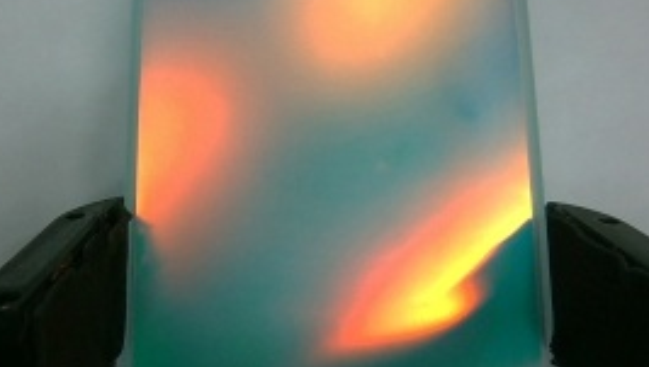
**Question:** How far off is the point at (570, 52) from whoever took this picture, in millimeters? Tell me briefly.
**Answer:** The point at (570, 52) lies at roughly 123 mm from the camera.

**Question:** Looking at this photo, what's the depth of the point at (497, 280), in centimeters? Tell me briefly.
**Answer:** The range from the camera to the point at (497, 280) is 8.5 cm.

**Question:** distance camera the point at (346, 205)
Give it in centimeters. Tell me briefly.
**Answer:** Relative to the camera, the point at (346, 205) sits at a depth of 8.4 cm.

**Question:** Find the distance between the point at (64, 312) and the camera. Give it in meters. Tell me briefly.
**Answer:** The point at (64, 312) is at a depth of 0.065 m.

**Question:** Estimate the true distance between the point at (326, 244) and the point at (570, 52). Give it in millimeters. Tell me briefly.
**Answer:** Going straight from the point at (326, 244) to the point at (570, 52) covers 77 mm.

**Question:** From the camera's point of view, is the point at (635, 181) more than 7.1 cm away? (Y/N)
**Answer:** Y.

